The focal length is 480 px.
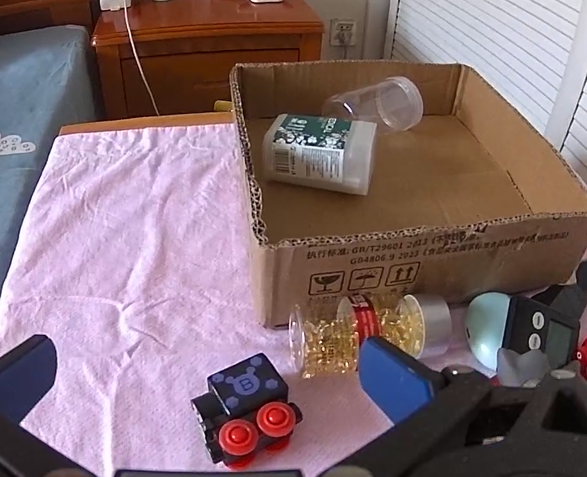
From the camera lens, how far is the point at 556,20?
2.236ft

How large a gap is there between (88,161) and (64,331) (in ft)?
0.65

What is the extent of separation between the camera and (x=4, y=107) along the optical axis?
0.65 m

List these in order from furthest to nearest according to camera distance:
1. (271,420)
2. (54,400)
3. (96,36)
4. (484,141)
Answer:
1. (96,36)
2. (484,141)
3. (54,400)
4. (271,420)

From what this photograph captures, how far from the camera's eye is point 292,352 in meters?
0.28

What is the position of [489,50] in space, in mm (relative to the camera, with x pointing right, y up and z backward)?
(433, 388, -905)

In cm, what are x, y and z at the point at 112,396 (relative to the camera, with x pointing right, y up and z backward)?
(-10.4, -9.5, -25.7)

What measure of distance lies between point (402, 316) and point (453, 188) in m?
0.17

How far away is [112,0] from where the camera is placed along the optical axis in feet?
3.00

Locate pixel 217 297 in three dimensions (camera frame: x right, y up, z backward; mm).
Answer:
(-50, -40, -318)

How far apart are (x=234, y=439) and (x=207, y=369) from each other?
2.63 inches

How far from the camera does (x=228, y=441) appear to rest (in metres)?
0.22

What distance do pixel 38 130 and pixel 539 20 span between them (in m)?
0.87

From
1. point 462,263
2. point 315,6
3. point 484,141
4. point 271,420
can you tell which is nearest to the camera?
point 271,420

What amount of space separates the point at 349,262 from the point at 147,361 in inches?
5.29

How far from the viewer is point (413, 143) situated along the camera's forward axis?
45.2 centimetres

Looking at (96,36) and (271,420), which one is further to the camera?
(96,36)

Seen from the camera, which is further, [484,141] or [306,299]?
[484,141]

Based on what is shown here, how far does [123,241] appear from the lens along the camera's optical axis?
0.35 m

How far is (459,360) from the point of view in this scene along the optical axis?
0.967 ft

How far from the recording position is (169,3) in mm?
963

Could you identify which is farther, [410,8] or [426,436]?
[410,8]

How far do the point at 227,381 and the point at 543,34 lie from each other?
0.82 meters
